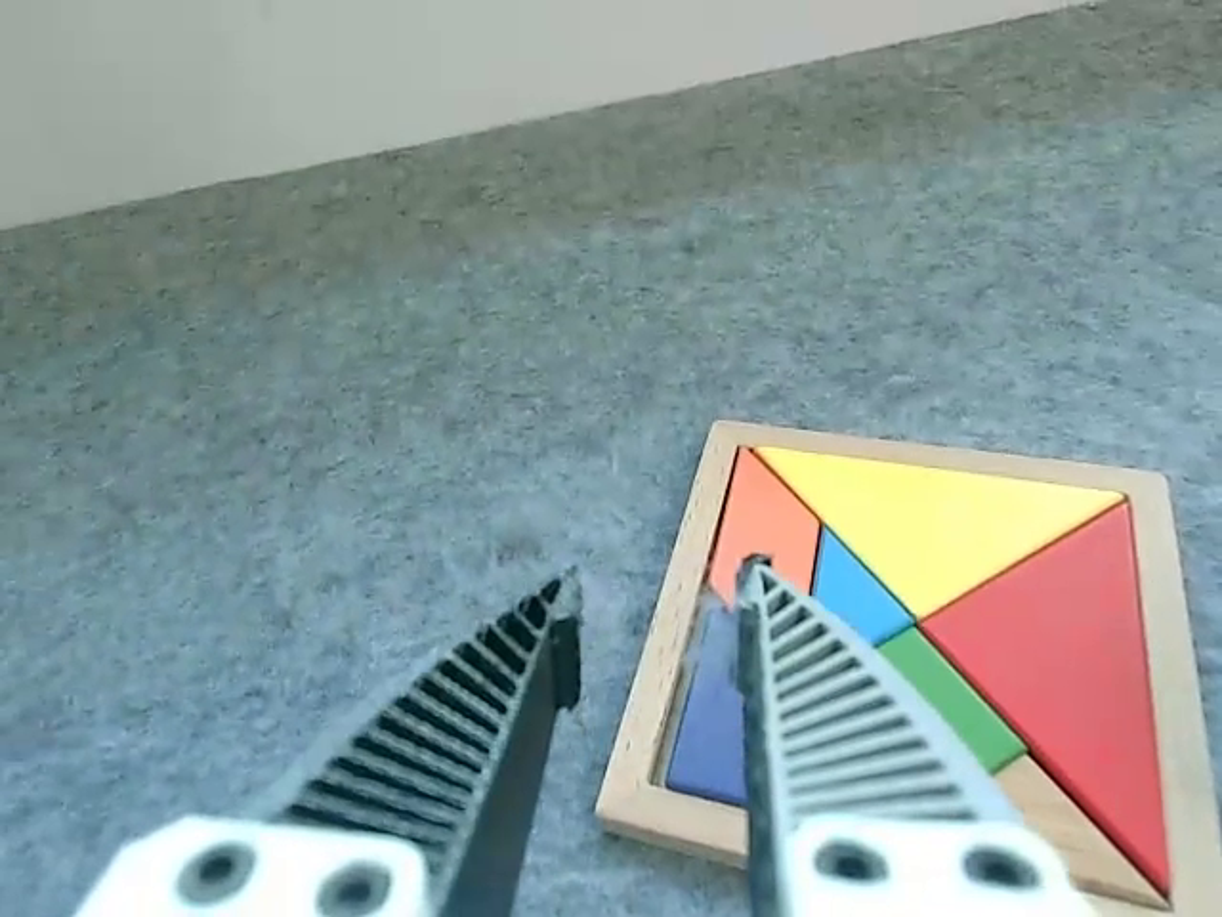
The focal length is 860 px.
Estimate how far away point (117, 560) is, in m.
0.264
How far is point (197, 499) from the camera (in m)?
0.277
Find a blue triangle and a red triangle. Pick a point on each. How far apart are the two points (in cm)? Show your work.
Blue triangle: at (850, 593), depth ≈ 21.3 cm
Red triangle: at (1051, 639), depth ≈ 19.9 cm
Offset across the image ≈ 4.2 cm
Depth offset = 21.3 - 19.9 = 1.4 cm
Distance = √(offset across the image² + depth offset²) = √(4.2² + 1.4²) = 4.4 cm
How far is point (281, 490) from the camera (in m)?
0.275
